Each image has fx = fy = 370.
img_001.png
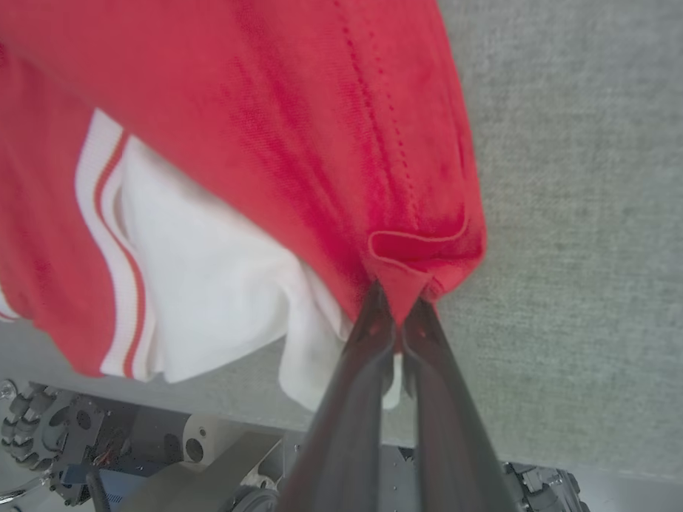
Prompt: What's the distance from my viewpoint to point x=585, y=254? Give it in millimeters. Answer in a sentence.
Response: From the look of it, point x=585, y=254 is 81 millimetres from the camera.

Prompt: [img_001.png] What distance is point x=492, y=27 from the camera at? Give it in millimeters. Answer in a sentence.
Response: Seen from the camera, point x=492, y=27 lies at a depth of 73 millimetres.

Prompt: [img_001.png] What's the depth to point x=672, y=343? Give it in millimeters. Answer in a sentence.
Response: Point x=672, y=343 has a depth from the camera of 78 millimetres.

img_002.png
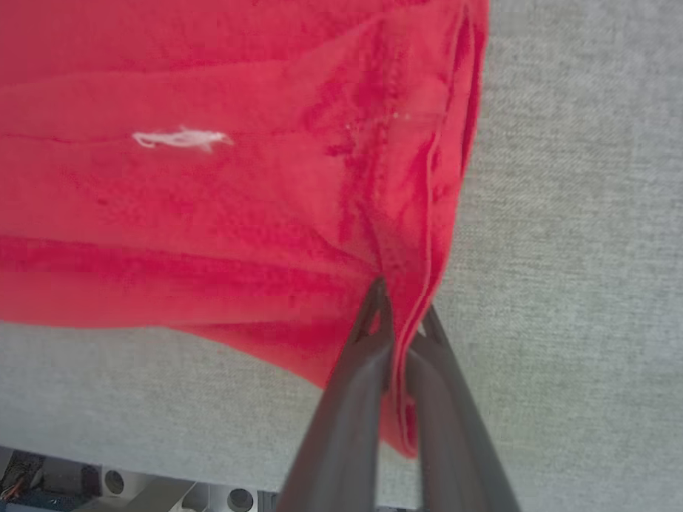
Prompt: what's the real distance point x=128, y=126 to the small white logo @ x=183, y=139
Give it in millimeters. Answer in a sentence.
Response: A string stretched from point x=128, y=126 to the small white logo @ x=183, y=139 would measure 16 millimetres.

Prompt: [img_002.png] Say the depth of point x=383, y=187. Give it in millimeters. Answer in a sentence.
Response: The estimated depth of point x=383, y=187 from the camera is 87 millimetres.

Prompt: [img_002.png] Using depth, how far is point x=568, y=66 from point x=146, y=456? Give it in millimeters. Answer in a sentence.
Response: Between point x=568, y=66 and point x=146, y=456, the distance is 195 millimetres.

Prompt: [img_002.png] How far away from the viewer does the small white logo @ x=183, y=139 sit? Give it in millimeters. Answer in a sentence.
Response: The range from the camera to the small white logo @ x=183, y=139 is 102 millimetres.

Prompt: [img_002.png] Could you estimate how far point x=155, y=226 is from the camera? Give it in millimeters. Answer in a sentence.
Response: From the look of it, point x=155, y=226 is 111 millimetres from the camera.

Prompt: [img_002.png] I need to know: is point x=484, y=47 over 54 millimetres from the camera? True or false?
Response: true

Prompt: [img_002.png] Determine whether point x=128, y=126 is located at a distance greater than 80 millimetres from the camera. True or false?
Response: true

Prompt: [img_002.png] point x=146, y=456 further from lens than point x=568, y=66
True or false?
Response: true

